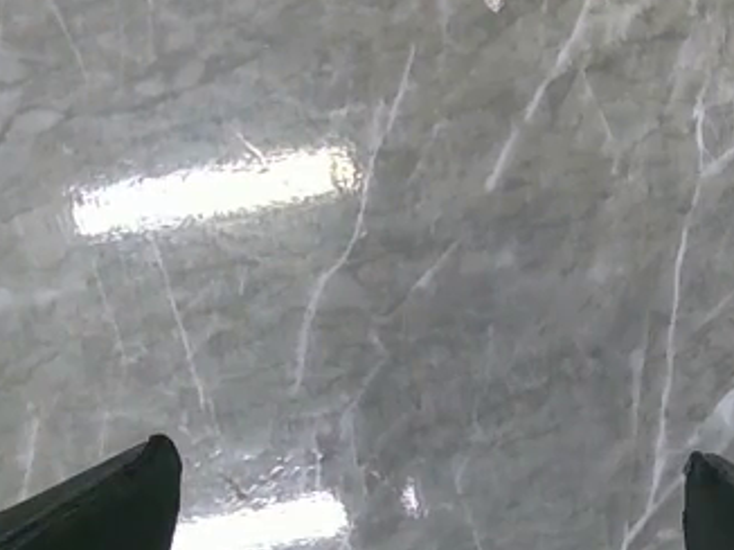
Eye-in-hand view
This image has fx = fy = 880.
In this image, the depth of the surface at (494, 530) is roughly 0.34 metres.
Measured in 3D, the distance from the surface at (14, 19) to the surface at (363, 104) is 0.12 metres.
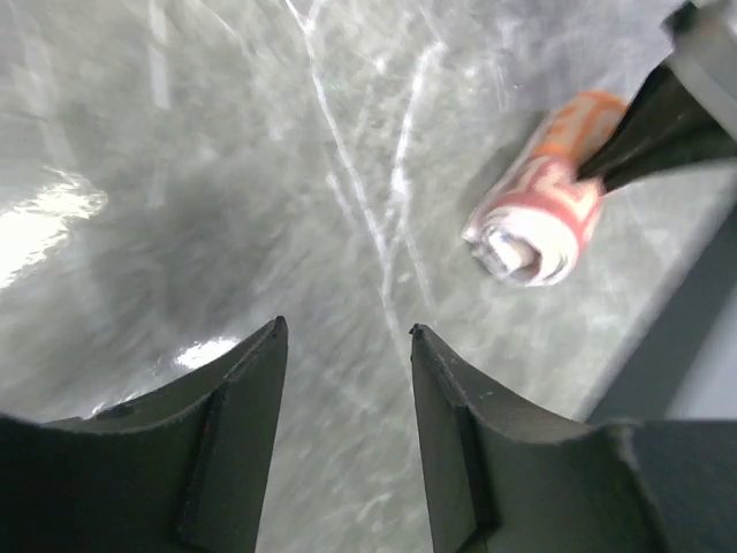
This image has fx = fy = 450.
In this image, the depth of the surface at (387, 183) is roughly 0.26 metres.
Measured in 3D, the distance from the surface at (478, 103) to the surface at (423, 90) is 0.04 metres.
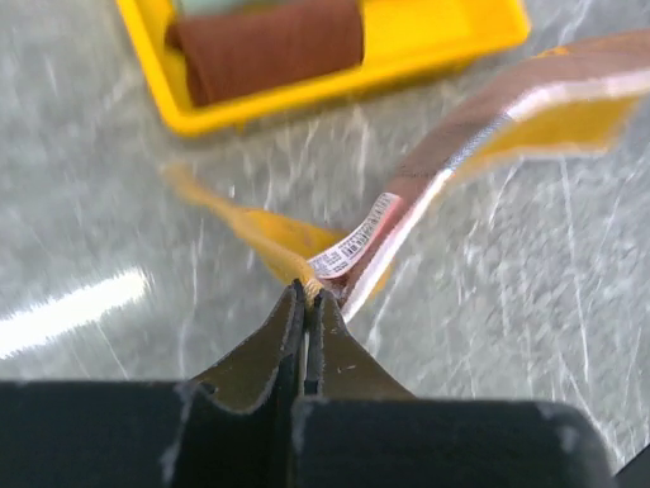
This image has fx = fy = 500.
In this image, the depth of the surface at (98, 86) is roughly 0.40 metres.
Measured in 3D, the distance from the surface at (579, 6) to the surface at (72, 417) is 0.74 metres.
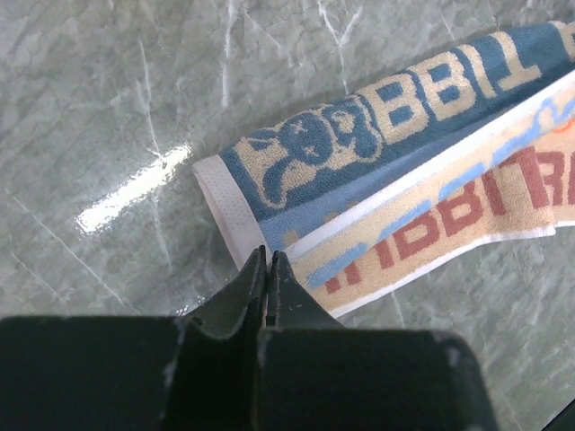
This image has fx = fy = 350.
In this image, the depth of the surface at (60, 260) is roughly 0.20 metres.
Measured in 3D, the distance from the surface at (550, 28) to the surface at (528, 97) is 0.05 metres.
